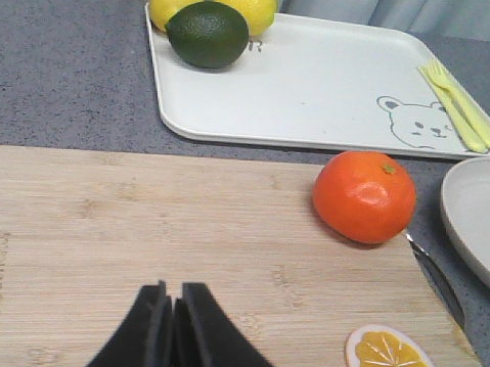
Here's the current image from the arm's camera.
How much farther forward along the approach axis is the plate at 471,186 than the fingertips? Reply in plain English.
The forward offset of the plate at 471,186 from the gripper's fingertips along the gripper's axis is 341 mm.
Could you tell me how far to the left or right the plate at 471,186 is from the fingers? Reply in plain English.
The left-right offset of the plate at 471,186 with respect to the end effector is 279 mm to the right.
